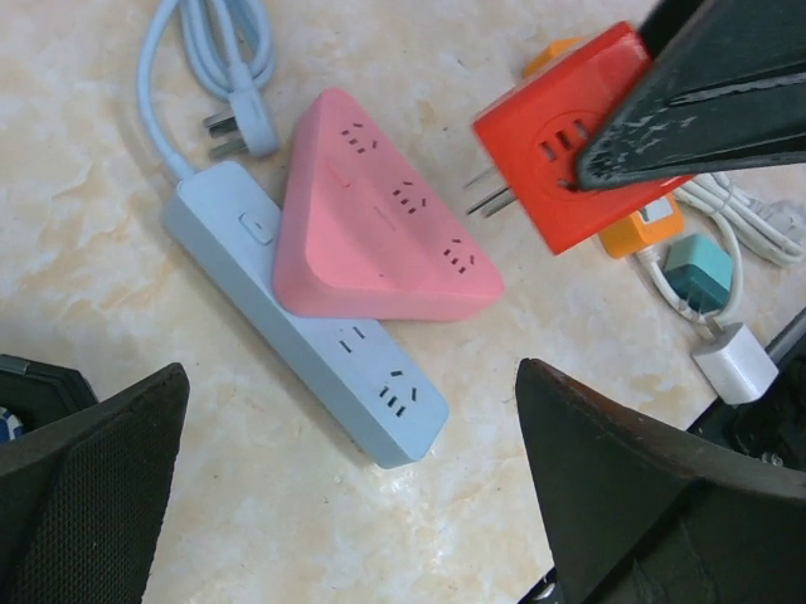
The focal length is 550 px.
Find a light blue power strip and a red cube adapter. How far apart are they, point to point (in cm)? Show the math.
Light blue power strip: pixel (344, 355), depth ≈ 26.0 cm
Red cube adapter: pixel (533, 128), depth ≈ 18.9 cm
Offset across the image ≈ 10.9 cm
Depth offset = 26.0 - 18.9 = 7.1 cm
Total distance = sqrt(offset across the image^2 + depth offset^2) = sqrt(10.9^2 + 7.1^2) = 13.0 cm
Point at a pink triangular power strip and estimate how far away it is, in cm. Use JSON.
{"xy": [380, 258], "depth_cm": 26.1}
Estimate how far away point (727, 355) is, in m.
0.37
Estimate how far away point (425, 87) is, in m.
0.37
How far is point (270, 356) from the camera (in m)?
0.28
